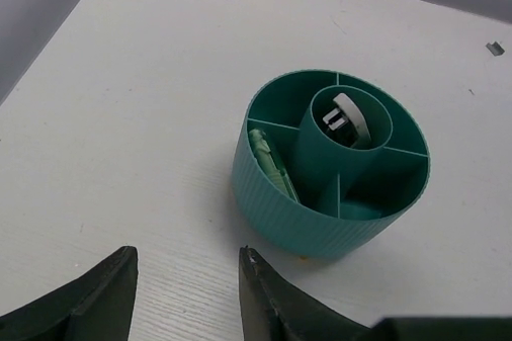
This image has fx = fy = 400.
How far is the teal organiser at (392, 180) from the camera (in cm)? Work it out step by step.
True size ≈ 16.2 cm
Edge pixels: (255, 228), (389, 95)
Size in pixels = √((389 - 255)² + (228 - 95)²) = 189 px
Depth = focal length × true size / size in pixels = 400 × 16.2 / 189 = 34.3 cm
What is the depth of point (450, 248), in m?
0.383
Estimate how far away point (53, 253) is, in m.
0.339
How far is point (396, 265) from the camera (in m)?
0.368
